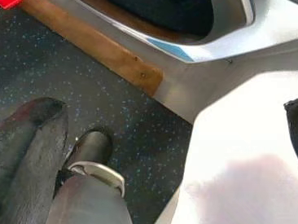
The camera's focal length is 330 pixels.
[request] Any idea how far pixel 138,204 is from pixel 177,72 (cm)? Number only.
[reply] 32.9
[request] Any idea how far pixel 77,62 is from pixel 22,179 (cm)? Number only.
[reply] 60.0
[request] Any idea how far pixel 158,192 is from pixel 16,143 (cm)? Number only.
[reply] 64.5
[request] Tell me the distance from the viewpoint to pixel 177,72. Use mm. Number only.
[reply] 827
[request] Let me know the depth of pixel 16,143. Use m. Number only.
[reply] 0.067
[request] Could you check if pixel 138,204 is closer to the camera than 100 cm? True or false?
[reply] True
